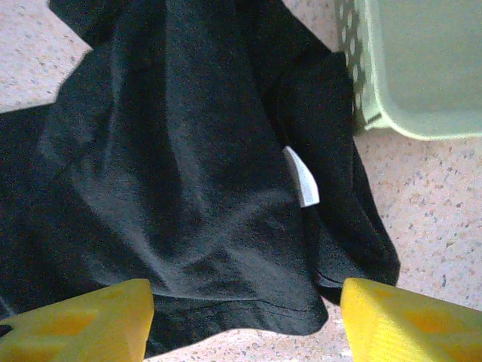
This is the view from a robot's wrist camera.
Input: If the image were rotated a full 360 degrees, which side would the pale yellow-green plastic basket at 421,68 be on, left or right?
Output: right
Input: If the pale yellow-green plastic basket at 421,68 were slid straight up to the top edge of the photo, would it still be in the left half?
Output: no
